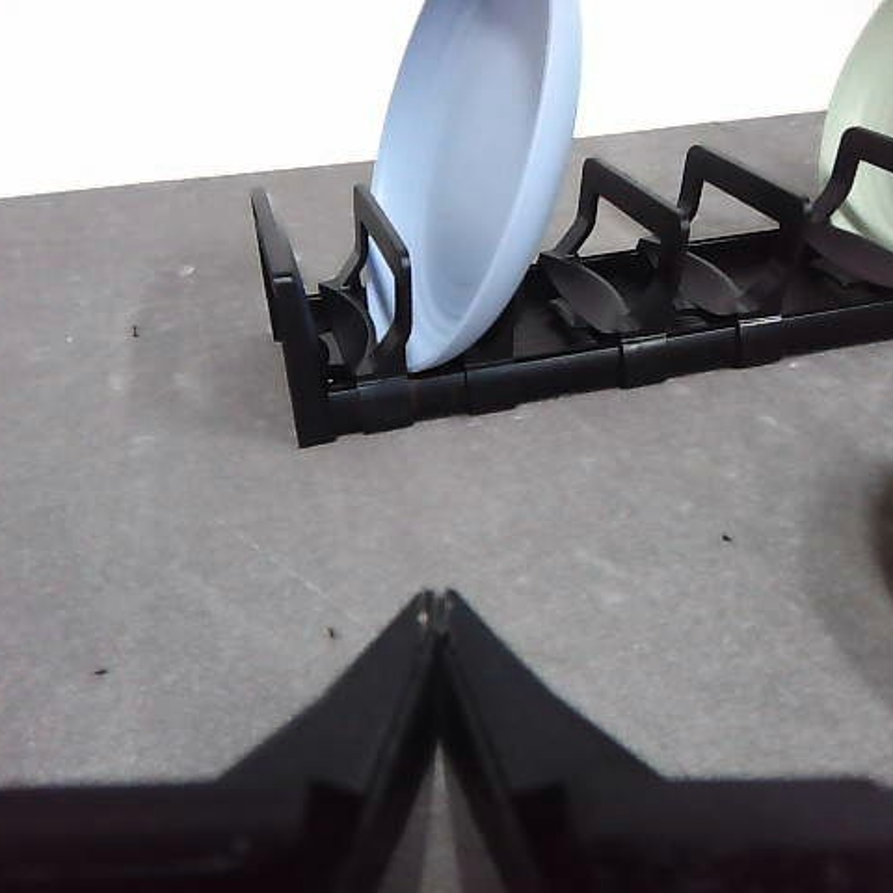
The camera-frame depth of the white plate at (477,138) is 0.401 m.
